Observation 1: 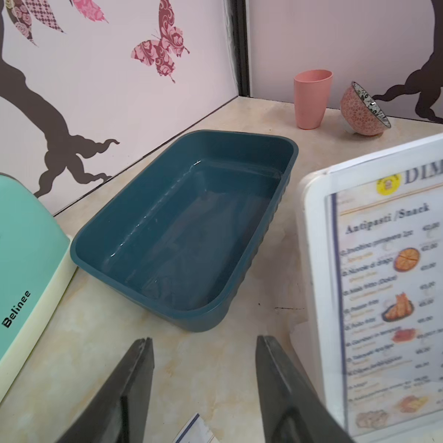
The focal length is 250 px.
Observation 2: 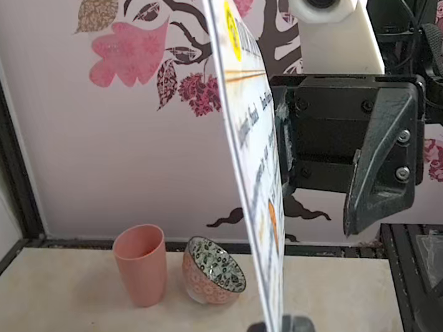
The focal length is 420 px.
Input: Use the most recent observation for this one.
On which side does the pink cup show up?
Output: Left
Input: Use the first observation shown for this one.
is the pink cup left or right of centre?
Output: Right
